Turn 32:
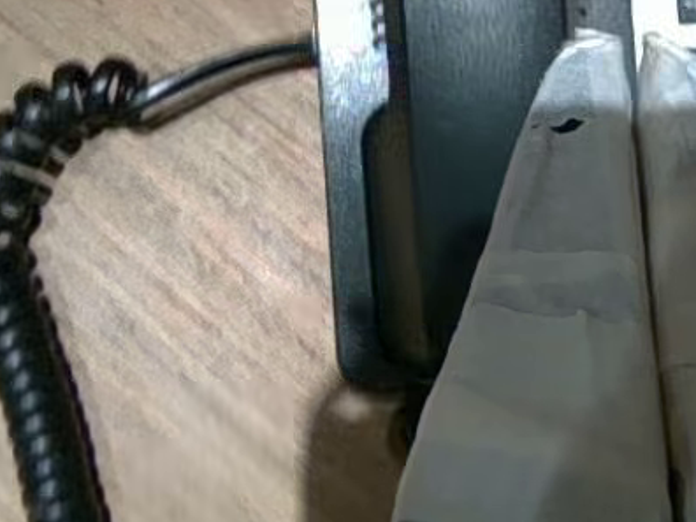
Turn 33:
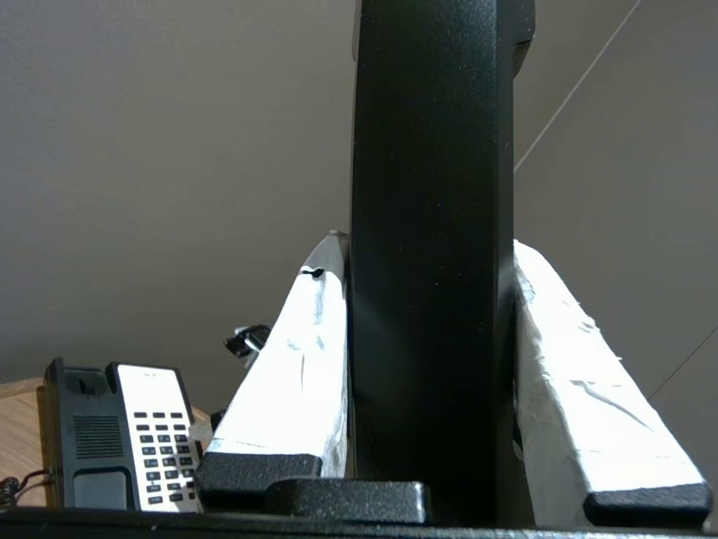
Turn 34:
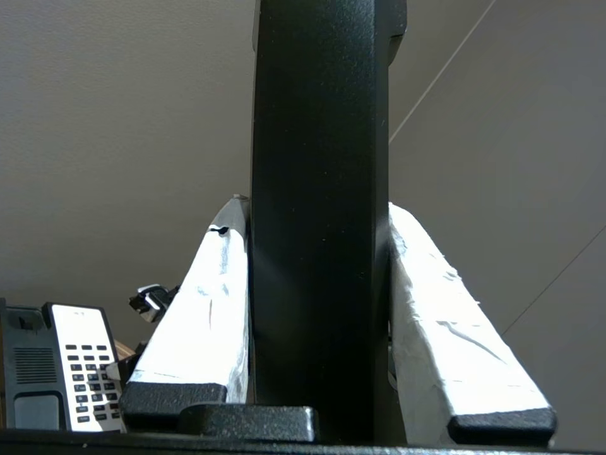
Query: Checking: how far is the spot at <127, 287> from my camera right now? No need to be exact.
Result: roughly 83 centimetres
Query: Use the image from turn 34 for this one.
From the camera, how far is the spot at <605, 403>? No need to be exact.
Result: roughly 78 centimetres
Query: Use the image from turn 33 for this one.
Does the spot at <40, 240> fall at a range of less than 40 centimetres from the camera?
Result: no
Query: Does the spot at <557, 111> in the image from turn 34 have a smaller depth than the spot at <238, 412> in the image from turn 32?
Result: no
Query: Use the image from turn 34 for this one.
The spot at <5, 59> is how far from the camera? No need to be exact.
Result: roughly 49 centimetres
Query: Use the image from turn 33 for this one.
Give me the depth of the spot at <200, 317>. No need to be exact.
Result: roughly 83 centimetres
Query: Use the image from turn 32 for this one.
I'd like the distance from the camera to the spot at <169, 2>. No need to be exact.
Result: roughly 29 centimetres
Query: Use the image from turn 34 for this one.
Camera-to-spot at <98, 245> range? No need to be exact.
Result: roughly 73 centimetres
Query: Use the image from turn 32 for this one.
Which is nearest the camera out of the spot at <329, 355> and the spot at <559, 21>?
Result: the spot at <559, 21>
